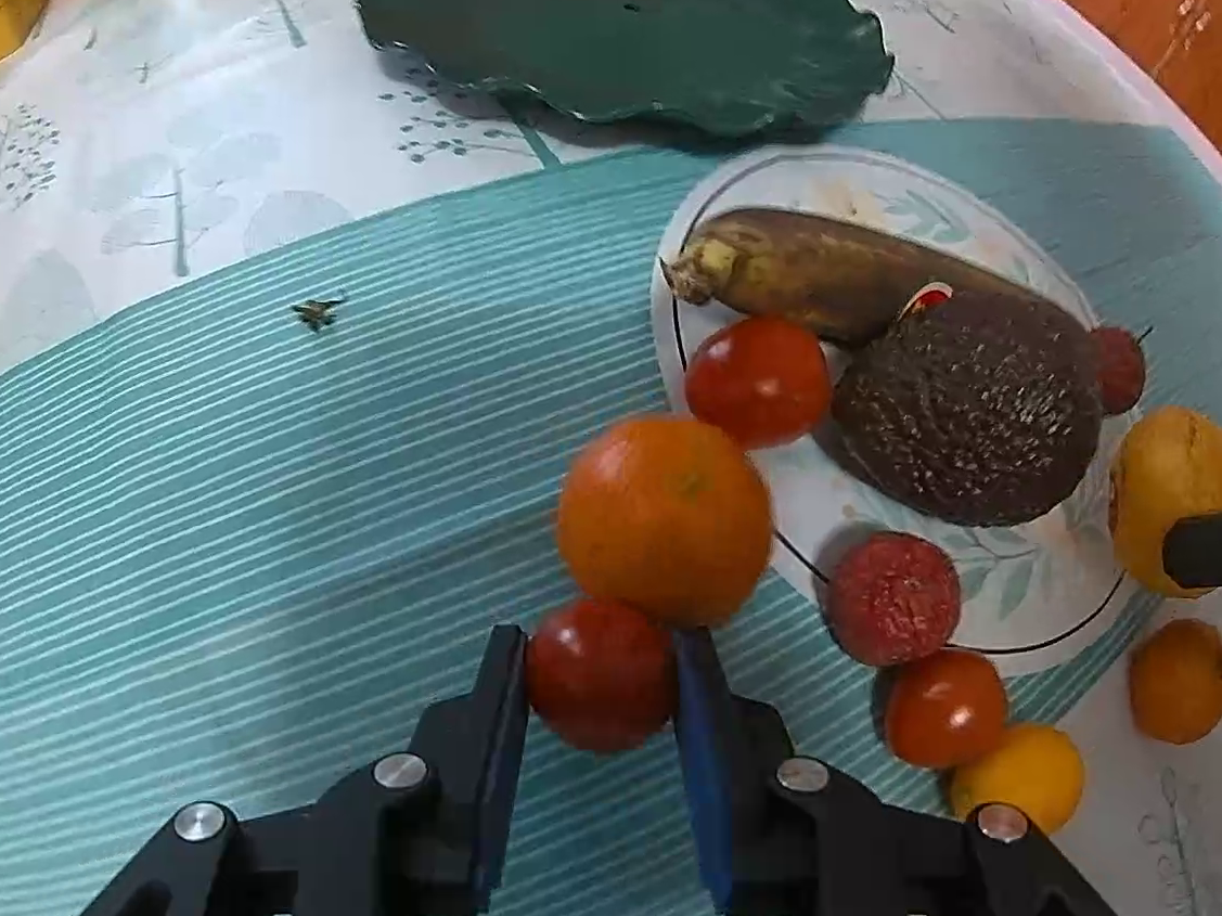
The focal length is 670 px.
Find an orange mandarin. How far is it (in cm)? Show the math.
Pixel: (664, 518)
Endpoints: (565, 479), (770, 555)
Size in the image = √((770 − 565)² + (555 − 479)²) = 219 px
True size ≈ 4.3 cm
Distance from the camera = focal length × true size ÷ size in the image = 670 × 4.3 ÷ 219 = 13.2 cm
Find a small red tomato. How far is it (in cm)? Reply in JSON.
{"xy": [601, 673], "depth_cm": 10.7}
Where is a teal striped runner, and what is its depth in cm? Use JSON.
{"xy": [161, 505], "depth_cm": 14.8}
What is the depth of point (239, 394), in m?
0.163
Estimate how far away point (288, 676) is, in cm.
13.7
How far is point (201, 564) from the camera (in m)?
0.144
